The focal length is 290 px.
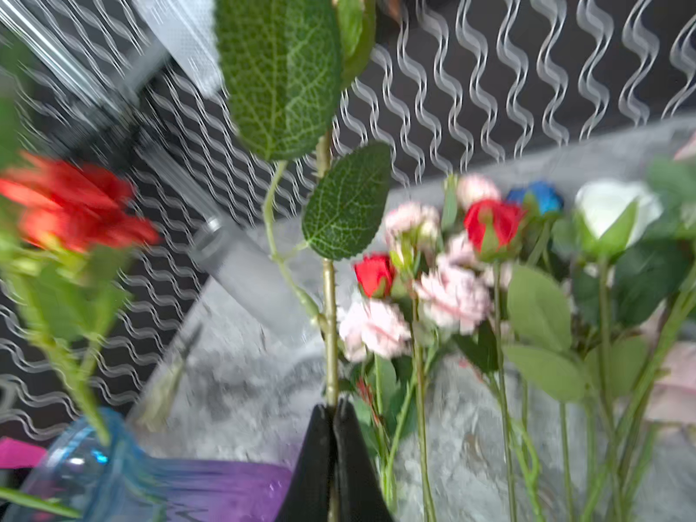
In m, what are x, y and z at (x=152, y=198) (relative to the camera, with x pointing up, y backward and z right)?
(0.145, -0.698, -0.487)

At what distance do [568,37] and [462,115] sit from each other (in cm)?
14.0

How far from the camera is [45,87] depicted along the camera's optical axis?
1.788ft

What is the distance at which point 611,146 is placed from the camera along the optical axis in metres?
0.39

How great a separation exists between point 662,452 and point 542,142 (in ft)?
1.27

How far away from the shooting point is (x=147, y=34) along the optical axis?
49.3 centimetres

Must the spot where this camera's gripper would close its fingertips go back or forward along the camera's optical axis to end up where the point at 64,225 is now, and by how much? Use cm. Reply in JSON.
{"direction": "forward", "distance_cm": 7.3}

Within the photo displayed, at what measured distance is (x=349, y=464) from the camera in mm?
69

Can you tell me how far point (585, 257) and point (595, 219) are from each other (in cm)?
2.9

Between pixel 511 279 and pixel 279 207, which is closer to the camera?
pixel 511 279

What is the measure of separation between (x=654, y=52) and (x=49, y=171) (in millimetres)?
597

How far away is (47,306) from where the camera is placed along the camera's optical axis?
0.540ft

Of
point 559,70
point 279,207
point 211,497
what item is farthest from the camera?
point 279,207

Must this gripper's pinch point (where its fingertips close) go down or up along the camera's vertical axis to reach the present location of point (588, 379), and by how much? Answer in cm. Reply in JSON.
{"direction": "down", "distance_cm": 3.1}

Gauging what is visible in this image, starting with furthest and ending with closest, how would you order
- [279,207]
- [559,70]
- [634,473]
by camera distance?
1. [279,207]
2. [559,70]
3. [634,473]

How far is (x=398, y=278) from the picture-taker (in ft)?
1.20

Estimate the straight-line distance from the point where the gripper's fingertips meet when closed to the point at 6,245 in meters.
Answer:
0.19

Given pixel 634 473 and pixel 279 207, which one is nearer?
pixel 634 473

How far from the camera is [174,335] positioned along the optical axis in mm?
711

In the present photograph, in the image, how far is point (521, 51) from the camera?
15.25 inches

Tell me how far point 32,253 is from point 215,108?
1.699ft

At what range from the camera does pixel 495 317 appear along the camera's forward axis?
27.5cm

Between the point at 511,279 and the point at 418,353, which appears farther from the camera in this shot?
the point at 418,353

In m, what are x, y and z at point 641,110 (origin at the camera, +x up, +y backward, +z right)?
(0.184, -0.398, 0.381)

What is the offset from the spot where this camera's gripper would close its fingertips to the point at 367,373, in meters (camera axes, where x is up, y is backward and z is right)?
(-0.071, -0.240, 0.027)

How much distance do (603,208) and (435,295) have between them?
0.475 feet

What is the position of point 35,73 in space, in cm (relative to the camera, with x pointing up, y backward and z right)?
(34.5, -53.3, -61.6)
